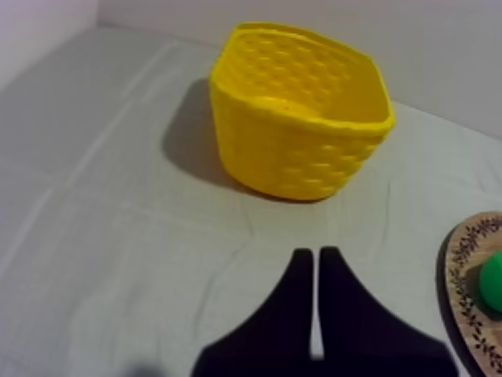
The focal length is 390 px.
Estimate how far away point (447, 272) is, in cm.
39.9
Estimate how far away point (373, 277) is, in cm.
38.4
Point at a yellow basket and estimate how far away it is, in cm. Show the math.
Location: (286, 142)
Edges: (209, 80), (374, 148)
Size in pixels = sqrt((374 - 209)^2 + (148 - 80)^2) = 178 px
Physical size ≈ 17.7 cm
Depth = focal length * physical size / size in pixels = 390 * 17.7 / 178 = 38.8 cm
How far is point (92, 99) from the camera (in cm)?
47.1
